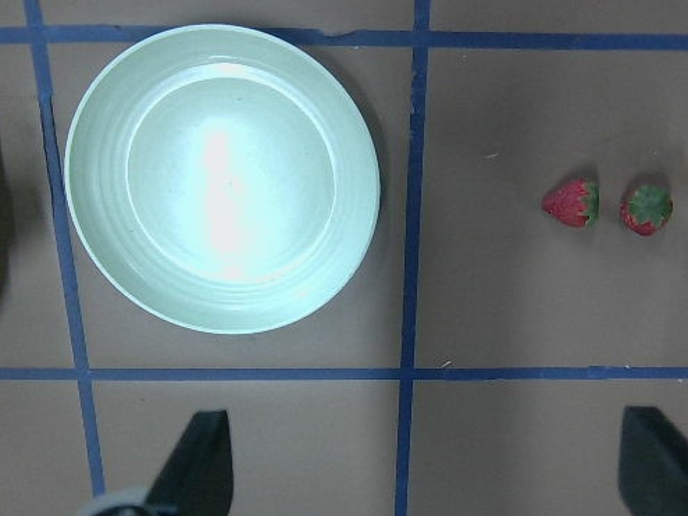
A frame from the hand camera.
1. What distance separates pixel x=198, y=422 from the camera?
13.8 centimeters
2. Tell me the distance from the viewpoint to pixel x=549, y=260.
45.4 centimeters
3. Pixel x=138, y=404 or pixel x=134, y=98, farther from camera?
pixel x=138, y=404
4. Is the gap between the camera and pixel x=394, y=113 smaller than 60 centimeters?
yes
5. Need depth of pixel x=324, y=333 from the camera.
47.4 centimeters
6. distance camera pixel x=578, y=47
40.8 centimeters
